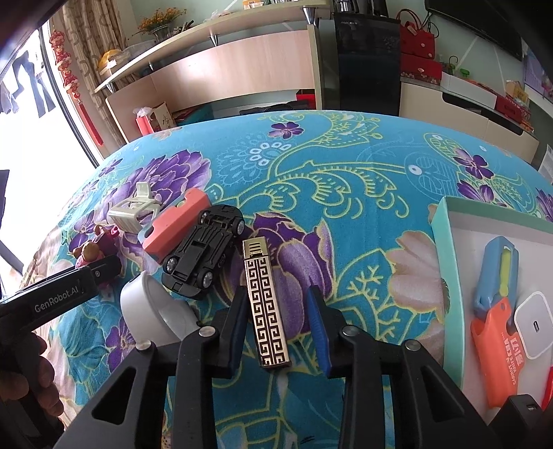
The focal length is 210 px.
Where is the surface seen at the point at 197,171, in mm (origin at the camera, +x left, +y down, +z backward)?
(91, -77, -226)

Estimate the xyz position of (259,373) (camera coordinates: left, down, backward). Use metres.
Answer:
(0.009, 0.075, -0.100)

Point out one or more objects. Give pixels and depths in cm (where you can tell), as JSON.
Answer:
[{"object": "black car", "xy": [204, 248], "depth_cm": 12.8}, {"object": "gold patterned lighter", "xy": [265, 303], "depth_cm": 10.7}, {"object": "white charger", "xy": [533, 324]}, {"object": "teal box", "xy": [446, 270], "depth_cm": 9.8}]

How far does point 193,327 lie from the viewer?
0.113 m

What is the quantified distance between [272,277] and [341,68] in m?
1.127

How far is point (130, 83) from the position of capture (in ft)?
3.088

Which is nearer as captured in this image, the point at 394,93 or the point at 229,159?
the point at 229,159

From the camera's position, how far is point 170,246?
6.01 inches

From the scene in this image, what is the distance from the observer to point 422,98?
29.38 inches

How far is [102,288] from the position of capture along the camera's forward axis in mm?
148

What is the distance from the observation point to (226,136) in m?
0.263

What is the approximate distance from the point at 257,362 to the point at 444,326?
114 mm

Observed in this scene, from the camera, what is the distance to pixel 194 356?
0.061 metres

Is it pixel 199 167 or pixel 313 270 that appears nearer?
pixel 313 270

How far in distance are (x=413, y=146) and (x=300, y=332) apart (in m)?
0.229

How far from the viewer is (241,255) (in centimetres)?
15.0

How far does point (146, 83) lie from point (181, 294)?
170.5 cm

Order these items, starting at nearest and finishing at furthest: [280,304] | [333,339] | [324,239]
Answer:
[333,339] → [280,304] → [324,239]
